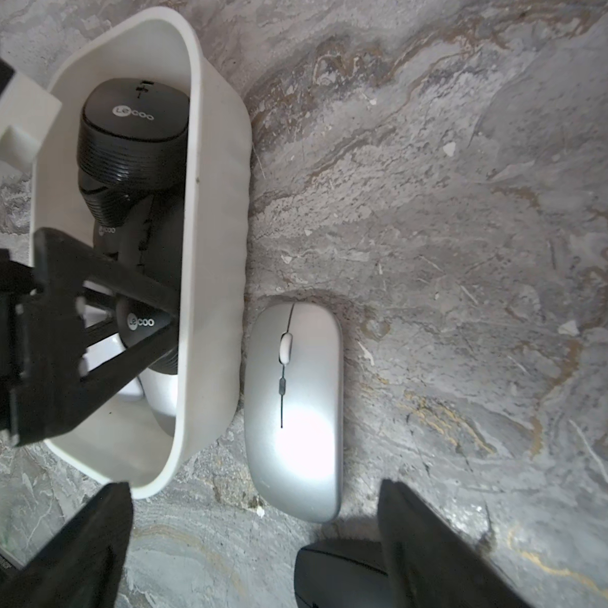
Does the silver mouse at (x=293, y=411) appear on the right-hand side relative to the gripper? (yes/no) yes
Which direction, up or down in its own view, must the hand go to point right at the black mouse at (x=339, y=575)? Down, as the camera sees it.
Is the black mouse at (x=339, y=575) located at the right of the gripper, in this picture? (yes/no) yes
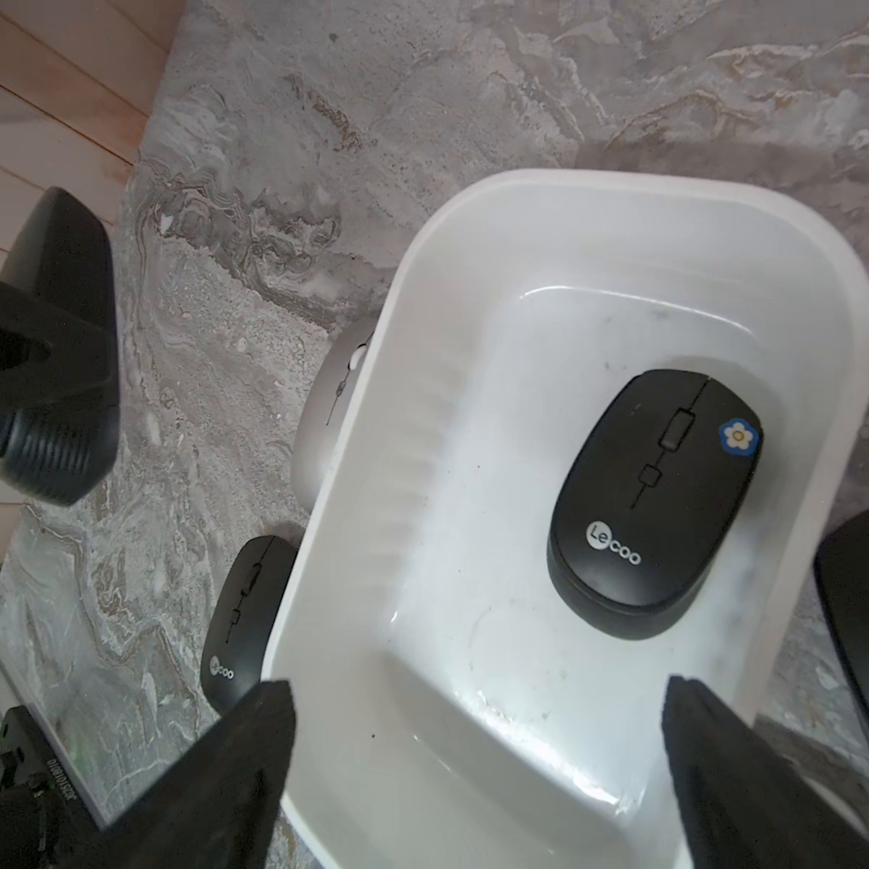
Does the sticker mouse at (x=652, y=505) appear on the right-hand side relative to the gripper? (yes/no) yes
